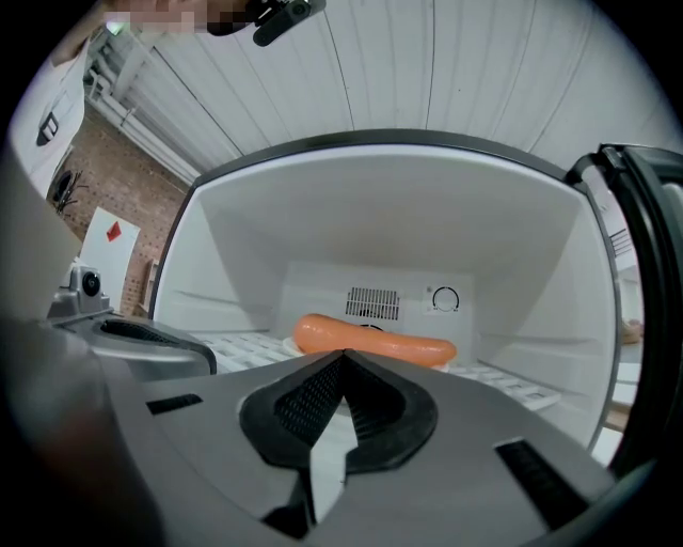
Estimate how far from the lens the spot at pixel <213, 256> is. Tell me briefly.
From the lens, the spot at pixel <213, 256> is about 15.8 cm away.

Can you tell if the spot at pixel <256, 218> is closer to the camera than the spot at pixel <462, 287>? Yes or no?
yes

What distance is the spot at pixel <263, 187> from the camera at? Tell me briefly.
The estimated depth of the spot at pixel <263, 187> from the camera is 12.6 cm.

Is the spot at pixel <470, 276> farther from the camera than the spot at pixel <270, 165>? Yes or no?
yes

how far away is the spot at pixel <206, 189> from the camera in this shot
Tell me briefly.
The spot at pixel <206, 189> has a depth from the camera of 12.9 cm.

